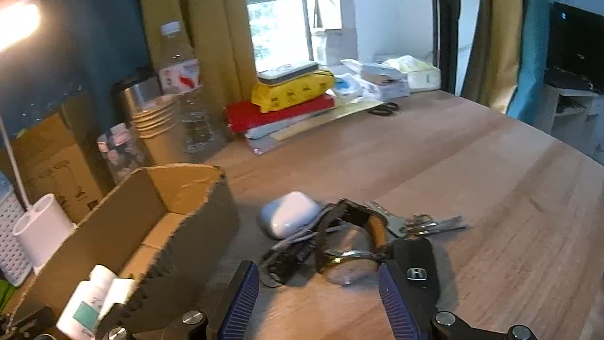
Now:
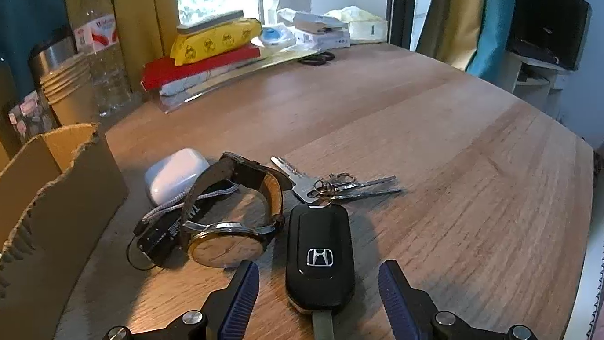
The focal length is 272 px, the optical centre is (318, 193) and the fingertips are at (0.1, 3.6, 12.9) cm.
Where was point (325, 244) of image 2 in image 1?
[419, 265]
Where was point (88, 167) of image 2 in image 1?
[216, 203]
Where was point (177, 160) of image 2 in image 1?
[291, 201]
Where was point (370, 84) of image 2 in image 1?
[433, 134]
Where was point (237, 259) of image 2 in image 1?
[354, 277]
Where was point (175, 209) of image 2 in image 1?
[300, 240]
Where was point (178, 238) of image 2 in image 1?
[303, 262]
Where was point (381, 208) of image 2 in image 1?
[452, 240]
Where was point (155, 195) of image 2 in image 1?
[276, 229]
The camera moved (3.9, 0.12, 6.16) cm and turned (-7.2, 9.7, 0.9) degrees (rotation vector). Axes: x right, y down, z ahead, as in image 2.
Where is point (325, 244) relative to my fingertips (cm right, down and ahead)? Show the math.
Same point in image 1: (419, 265)
Lens distortion: too large to triangulate
Depth ≈ 14.0 cm
Right of the camera = (x − centre x) × depth ÷ focal length = (325 − 318) × 14.0 ÷ 272 = 0.4 cm
Down from the camera = (y − centre y) × depth ÷ focal length = (244 − 193) × 14.0 ÷ 272 = 2.6 cm
From the fingertips = (right, down, depth) − fingertips = (0.4, 2.6, 14.0) − (0.1, 3.6, 12.9) = (0.3, -1.0, 1.1) cm
Between the fingers? maybe
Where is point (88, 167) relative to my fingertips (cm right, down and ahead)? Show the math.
Same point in image 1: (216, 203)
Lens distortion: too large to triangulate
Depth ≈ 13.9 cm
Right of the camera ≈ -16.1 cm
Down from the camera ≈ -1.8 cm
From the fingertips = (right, down, depth) − fingertips = (-16.1, -1.8, 13.9) − (0.1, 3.6, 12.9) = (-16.2, -5.4, 1.0) cm
Between the fingers? no
